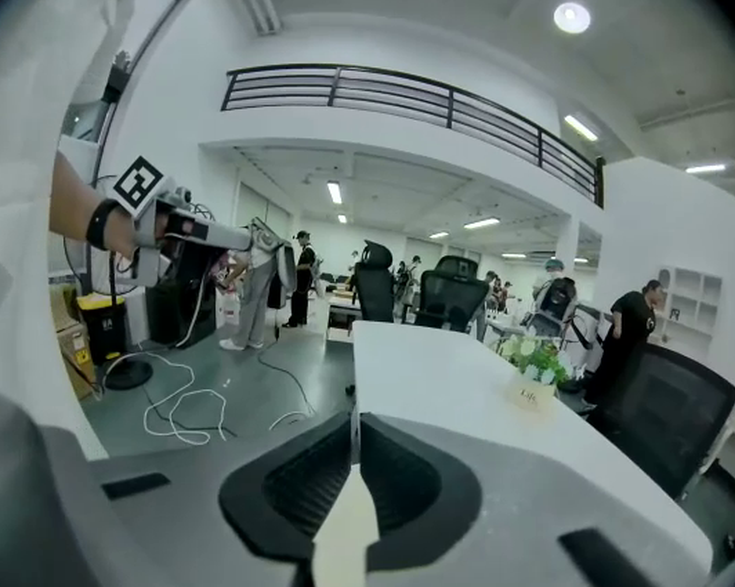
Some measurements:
Compute the norm of the vector from the spot at pixel (322, 166) to the spot at pixel (525, 374). Measure in cm. Tell me briefly.
Approximately 398 cm.
How far is the spot at pixel (241, 344) away from the spot at pixel (502, 187)? Measure in cm. Answer in a sentence.
I'd say 365 cm.
Given 400 cm, is the spot at pixel (241, 344) nearer the camera than that?
yes
